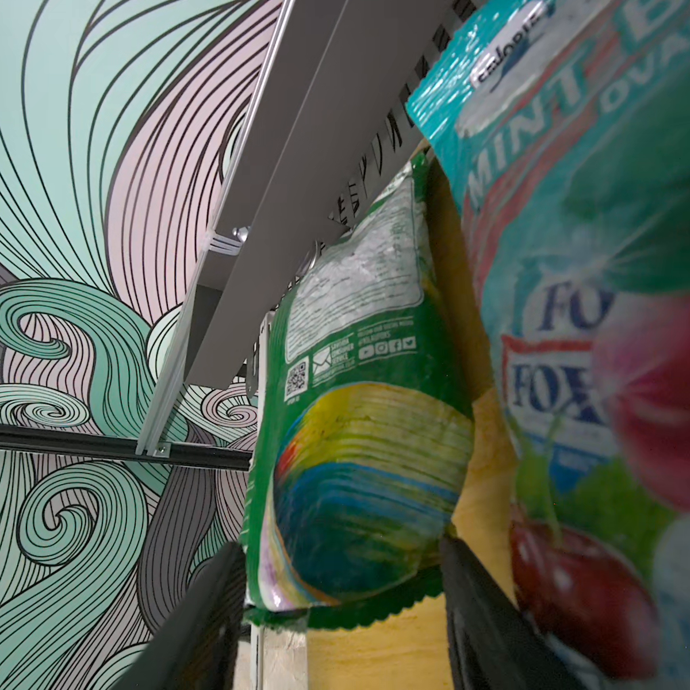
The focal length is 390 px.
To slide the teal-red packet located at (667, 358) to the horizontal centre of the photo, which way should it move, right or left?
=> Left
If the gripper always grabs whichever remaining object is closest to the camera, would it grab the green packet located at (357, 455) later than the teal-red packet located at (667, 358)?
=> Yes
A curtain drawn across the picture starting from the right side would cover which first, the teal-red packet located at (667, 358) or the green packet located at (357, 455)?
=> The teal-red packet
